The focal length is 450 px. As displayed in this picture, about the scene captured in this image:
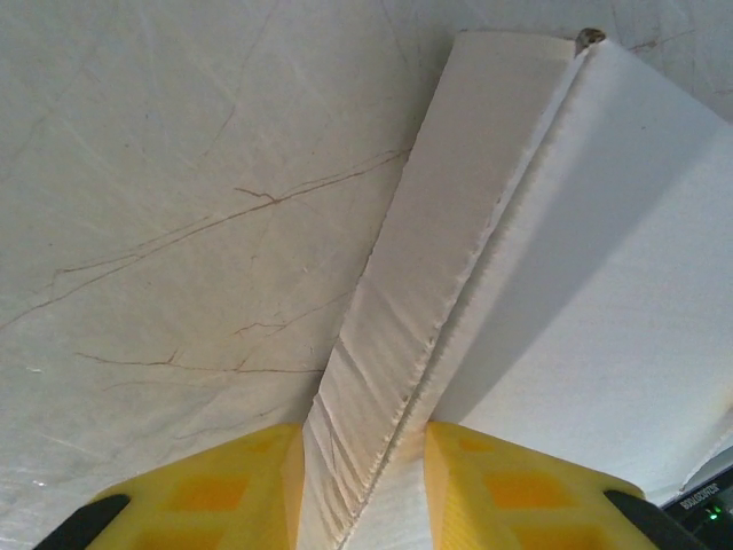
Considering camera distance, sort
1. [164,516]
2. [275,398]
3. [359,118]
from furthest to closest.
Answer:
[275,398]
[359,118]
[164,516]

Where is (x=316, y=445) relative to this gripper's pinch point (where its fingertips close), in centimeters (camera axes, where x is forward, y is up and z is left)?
(1.8, -0.7, 1.2)

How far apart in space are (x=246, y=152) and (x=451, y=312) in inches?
1.79

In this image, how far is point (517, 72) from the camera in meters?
0.069

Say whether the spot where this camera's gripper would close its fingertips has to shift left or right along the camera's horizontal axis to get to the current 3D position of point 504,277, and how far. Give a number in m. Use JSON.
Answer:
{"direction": "right", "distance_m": 0.025}

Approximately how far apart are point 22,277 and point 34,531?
6.3 cm

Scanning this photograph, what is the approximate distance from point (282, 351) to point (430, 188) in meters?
0.049

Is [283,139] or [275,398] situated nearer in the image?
[283,139]

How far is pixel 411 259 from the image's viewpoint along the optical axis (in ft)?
0.286

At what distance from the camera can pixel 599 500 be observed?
0.061m

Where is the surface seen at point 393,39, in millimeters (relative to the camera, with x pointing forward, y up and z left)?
(78, 41, -6)

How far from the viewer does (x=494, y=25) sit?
0.085m

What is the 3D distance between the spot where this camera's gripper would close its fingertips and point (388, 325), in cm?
2.6

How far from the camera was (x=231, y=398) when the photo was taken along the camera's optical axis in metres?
0.102

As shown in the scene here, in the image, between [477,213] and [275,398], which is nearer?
[477,213]

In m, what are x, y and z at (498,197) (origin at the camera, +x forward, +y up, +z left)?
(0.071, 0.012, -0.022)

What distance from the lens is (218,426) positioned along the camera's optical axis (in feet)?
0.345

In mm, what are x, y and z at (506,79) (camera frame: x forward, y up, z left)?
(71, 31, -23)

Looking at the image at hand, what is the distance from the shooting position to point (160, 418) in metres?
0.097

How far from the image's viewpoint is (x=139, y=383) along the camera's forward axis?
0.295 ft

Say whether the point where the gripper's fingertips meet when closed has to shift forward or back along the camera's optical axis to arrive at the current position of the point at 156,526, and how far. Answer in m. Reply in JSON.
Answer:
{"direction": "back", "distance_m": 0.035}

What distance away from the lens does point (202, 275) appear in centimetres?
8.5

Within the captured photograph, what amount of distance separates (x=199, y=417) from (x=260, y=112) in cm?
6.8

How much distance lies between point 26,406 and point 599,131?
110 millimetres

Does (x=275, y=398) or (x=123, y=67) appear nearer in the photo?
(x=123, y=67)

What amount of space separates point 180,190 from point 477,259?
5.1 cm

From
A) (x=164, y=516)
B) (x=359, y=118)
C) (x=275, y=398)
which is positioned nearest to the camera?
(x=164, y=516)
